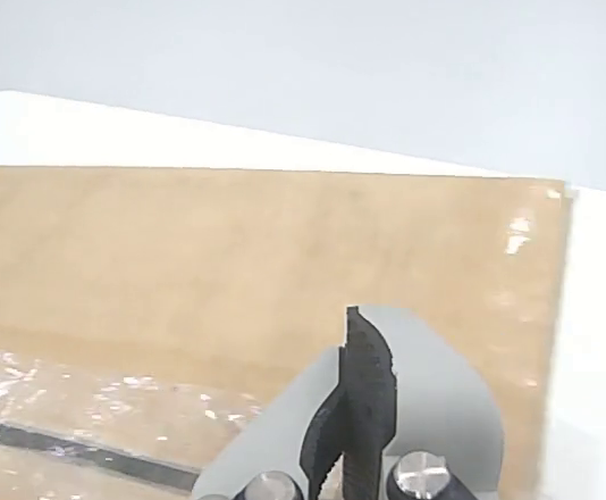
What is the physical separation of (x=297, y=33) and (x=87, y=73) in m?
0.74

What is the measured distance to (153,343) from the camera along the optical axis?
0.18 meters

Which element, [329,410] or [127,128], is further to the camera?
[127,128]

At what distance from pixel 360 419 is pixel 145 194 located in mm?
159

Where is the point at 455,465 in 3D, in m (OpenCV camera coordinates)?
(0.025, 0.037, 0.089)

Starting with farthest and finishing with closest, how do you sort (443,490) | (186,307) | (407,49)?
(407,49)
(186,307)
(443,490)

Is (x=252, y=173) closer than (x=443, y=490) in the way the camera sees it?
No

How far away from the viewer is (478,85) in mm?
1490

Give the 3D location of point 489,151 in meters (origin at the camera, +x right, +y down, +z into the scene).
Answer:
(0.432, -0.232, 1.325)

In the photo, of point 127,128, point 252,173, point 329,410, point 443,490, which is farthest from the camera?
point 127,128

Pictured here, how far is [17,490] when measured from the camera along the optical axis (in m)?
0.16

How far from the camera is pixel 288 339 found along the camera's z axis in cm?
16.6

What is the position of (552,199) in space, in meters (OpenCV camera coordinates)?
(0.077, -0.016, 0.172)

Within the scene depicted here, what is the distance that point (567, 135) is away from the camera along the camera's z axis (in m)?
1.29

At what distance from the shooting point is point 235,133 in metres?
0.53

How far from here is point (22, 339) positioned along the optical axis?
0.662ft

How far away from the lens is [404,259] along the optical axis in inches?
6.82

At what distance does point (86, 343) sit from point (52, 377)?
0.051 feet

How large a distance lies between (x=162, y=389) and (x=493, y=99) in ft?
4.73

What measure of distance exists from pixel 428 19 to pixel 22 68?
57.69 inches

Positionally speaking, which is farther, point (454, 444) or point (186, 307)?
point (186, 307)

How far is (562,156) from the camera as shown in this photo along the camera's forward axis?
1259mm

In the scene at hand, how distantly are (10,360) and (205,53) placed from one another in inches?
73.17
